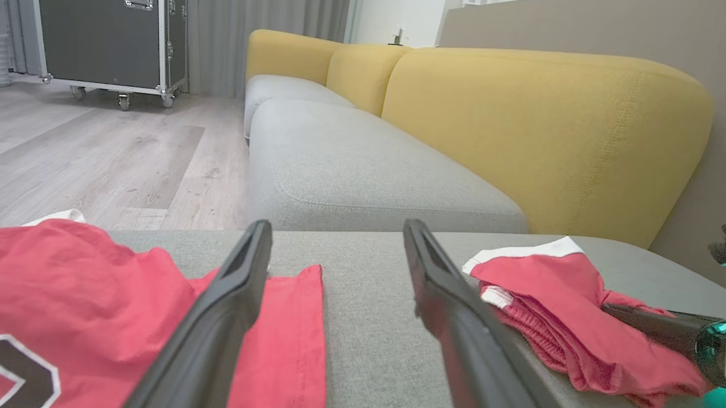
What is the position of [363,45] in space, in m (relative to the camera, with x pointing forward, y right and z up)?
(2.038, 0.005, 0.954)

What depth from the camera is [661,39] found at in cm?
86.5

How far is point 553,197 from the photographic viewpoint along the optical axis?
29.82 inches

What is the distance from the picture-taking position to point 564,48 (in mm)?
1122

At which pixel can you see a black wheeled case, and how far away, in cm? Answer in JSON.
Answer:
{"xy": [106, 10], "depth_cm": 183.0}

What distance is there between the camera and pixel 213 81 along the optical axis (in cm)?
312.0

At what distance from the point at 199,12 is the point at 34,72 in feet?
4.764

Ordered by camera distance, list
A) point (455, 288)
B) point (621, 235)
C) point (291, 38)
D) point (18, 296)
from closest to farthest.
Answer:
point (455, 288) < point (18, 296) < point (621, 235) < point (291, 38)

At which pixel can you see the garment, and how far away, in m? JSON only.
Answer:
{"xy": [556, 299], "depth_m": 0.268}

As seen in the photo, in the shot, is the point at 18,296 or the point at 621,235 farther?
the point at 621,235

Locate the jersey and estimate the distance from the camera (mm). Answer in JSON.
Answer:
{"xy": [65, 306], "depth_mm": 169}

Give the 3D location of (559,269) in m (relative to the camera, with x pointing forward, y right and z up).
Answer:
(0.326, 0.182, -0.061)

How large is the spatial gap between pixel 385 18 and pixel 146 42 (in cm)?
159.5

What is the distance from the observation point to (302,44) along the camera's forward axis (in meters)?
2.488

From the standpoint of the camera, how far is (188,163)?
4.845 feet

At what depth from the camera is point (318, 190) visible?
0.607 metres

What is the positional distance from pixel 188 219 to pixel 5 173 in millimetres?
723

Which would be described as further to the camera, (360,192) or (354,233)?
(360,192)

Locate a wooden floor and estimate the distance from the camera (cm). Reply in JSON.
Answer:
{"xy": [65, 146], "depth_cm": 138.0}

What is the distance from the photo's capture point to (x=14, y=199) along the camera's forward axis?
93.9 cm

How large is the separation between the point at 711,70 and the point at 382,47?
1311 mm
